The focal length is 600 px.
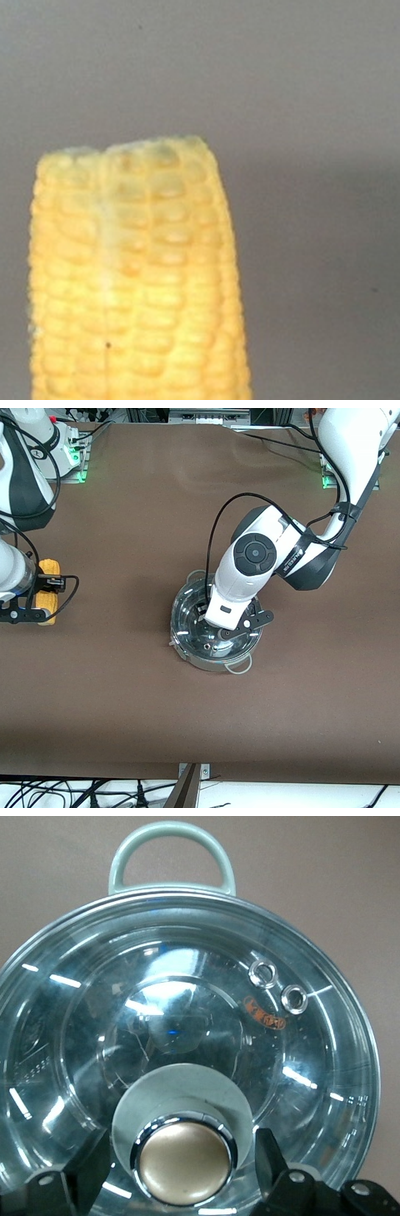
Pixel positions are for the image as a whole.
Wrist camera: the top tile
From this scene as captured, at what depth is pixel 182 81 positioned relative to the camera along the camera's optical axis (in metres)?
0.364

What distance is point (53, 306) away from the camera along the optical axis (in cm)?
11.2

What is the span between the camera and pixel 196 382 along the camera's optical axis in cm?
10.9

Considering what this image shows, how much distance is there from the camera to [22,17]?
0.353 meters

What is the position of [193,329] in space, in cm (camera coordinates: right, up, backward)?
(-0.1, -2.4, -10.9)

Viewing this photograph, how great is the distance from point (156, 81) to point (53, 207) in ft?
0.854

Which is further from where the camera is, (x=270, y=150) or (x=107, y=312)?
(x=270, y=150)

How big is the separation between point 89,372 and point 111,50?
27.8cm

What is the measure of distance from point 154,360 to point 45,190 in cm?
3.8

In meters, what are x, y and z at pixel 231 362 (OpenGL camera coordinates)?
(0.006, -0.031, -0.114)

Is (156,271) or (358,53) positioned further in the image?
(358,53)

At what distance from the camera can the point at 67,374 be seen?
0.361 feet

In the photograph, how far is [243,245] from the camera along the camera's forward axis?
0.388 meters

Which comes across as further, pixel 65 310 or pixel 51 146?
pixel 51 146

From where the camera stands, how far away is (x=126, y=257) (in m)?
0.107

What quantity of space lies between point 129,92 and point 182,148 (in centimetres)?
25.7

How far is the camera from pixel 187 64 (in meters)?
0.363
